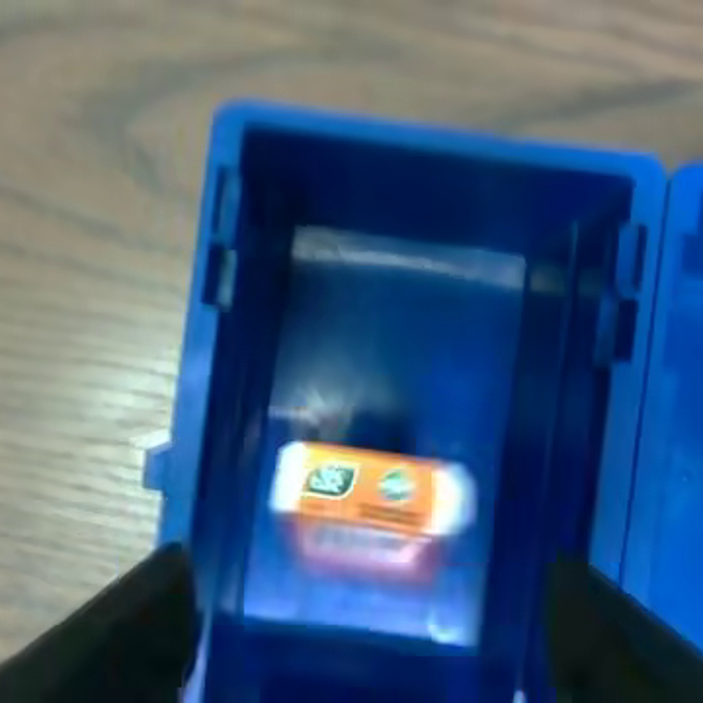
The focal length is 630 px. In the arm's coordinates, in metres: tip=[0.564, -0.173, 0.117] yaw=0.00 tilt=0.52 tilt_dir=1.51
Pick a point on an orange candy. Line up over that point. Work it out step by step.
Orange candy: at (373, 502)
Going straight down, the gripper lands at: (352, 496)
Offset right in the picture ≈ 0.006 m
Offset up in the picture ≈ -0.002 m
Picture right, in the arm's axes = (cos(yaw), sin(yaw)) = (cos(0.00), sin(0.00)) = (1.000, 0.000)
Picture up, in the arm's axes = (-sin(yaw), cos(yaw)) = (0.000, 1.000)
Move = offset right × picture right + offset up × picture up = 0.006 × (1.000, 0.000) + (-0.002) × (0.000, 1.000) = (0.006, -0.002) m
Goal = tip + move = (0.564, -0.173) + (0.006, -0.002) = (0.570, -0.175) m
Length of the move = √(0.006² + (-0.002)²) = 0.006 m
Already lined up (within 0.02 m)? 0.006 < 0.02, so yes
